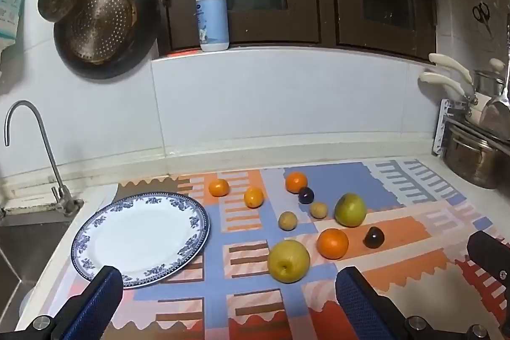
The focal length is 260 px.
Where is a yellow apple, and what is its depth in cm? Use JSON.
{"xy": [289, 260], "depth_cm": 26.5}
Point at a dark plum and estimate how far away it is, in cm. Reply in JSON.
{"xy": [374, 237], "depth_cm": 30.2}
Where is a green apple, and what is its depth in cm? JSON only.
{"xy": [350, 209], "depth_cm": 33.5}
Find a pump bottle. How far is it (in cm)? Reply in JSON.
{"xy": [211, 12], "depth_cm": 39.7}
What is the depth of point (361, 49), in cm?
48.9
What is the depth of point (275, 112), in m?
0.507
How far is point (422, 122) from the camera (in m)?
0.530
